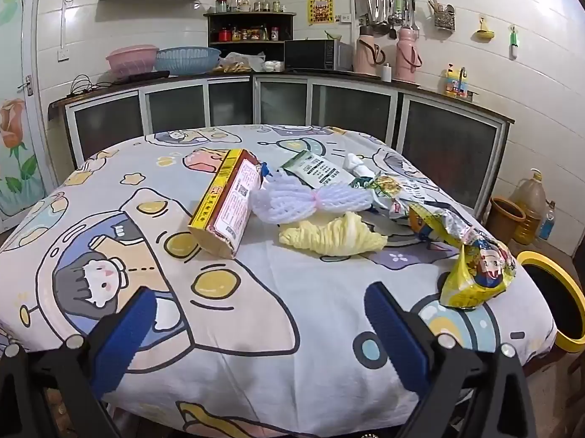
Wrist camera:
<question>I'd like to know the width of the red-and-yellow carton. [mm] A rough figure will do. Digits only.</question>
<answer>52</answer>
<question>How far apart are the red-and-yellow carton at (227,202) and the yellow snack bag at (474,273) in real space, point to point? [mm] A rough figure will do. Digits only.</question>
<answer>275</answer>
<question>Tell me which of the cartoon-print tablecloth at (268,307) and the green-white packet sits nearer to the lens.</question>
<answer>cartoon-print tablecloth</answer>
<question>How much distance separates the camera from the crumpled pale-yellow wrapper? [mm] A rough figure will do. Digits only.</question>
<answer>269</answer>
